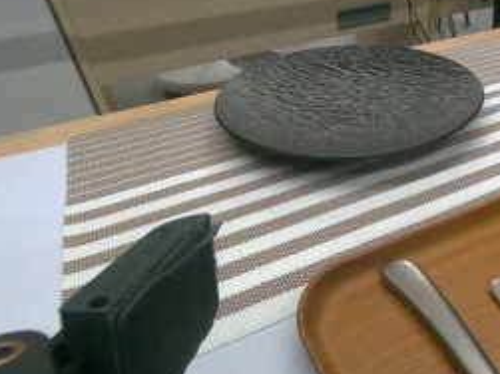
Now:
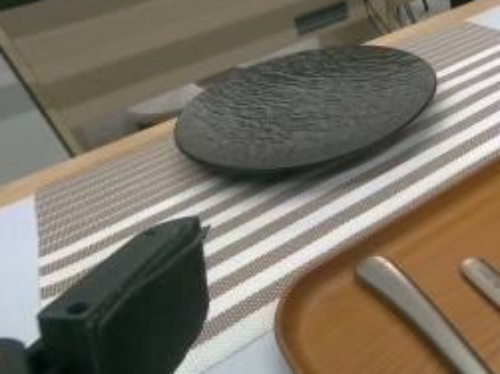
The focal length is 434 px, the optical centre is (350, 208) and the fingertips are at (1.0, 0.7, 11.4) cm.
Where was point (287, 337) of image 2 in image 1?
[309, 326]
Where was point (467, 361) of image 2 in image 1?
out of view
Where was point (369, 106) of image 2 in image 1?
[412, 110]
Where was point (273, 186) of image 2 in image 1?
[308, 173]
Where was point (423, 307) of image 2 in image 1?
[448, 319]
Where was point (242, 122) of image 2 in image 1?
[282, 105]
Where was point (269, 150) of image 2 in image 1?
[307, 137]
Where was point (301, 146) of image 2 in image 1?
[340, 139]
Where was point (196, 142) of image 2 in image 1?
[235, 117]
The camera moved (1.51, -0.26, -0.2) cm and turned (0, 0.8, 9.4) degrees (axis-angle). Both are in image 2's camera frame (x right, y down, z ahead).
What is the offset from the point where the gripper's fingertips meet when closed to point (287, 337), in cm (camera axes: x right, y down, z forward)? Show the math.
Match in image 1: (309, 326)
Lens distortion: small
Corrected for the turn = (309, 326) rotated by (0, -0.8, -9.4) degrees = (323, 332)
Parallax in x = 323 - 287 = 36 px
Pixels from centre = 323 - 350 = -27 px
Depth = (focal length × move right - pixels from centre × move ahead) / parallax = (434 × 1.51 - (-27) × (-0.2)) / 36 = (655.34 - 5.4) / 36 = 649.94 / 36 = 18.1 cm
Right of the camera = (x - centre x) × depth / focal length = (287 - 350) × 18.1 / 434 = -2.6 cm
Down from the camera = (y - centre y) × depth / focal length = (337 - 208) × 18.1 / 434 = 5.4 cm
From the fingertips = (right, down, depth) - fingertips = (-2.6, 5.4, 18.1) - (1.0, 0.7, 11.4) = (-3.6, 4.7, 6.7) cm
Would closing now pinch that exact spot? no
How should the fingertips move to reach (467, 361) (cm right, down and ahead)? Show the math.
Match in image 1: out of view, so can't triangulate
Estimated depth ≈ 16.0 cm
Right of the camera = (x - centre x) × depth / focal length = (467 - 350) × 16.0 / 434 = 4.3 cm
Down from the camera = (y - centre y) × depth / focal length = (361 - 208) × 16.0 / 434 = 5.6 cm
From the fingertips = (right, down, depth) - fingertips = (4.3, 5.6, 16.0) - (1.0, 0.7, 11.4) = (3.3, 4.9, 4.6) cm
Would closing now pinch that exact spot? no
